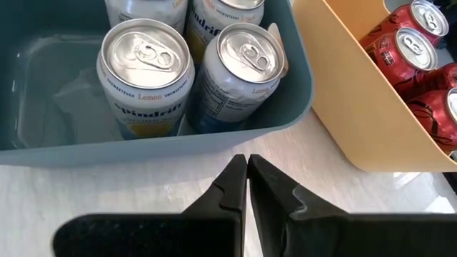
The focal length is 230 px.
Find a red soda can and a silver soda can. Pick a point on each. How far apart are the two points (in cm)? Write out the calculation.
Red soda can: at (433, 106), depth ~ 23.4 cm
Silver soda can: at (145, 63), depth ~ 13.6 cm
Gap across the image ~ 25.9 cm
Depth gap = 23.4 - 13.6 = 9.8 cm
Total distance = sqrt(gap across the image**2 + depth gap**2) = sqrt(25.9**2 + 9.8**2) = 27.7 cm
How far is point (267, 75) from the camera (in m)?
0.170
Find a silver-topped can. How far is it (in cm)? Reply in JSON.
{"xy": [215, 13], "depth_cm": 19.1}
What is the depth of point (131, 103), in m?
0.137
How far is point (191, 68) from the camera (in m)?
0.150
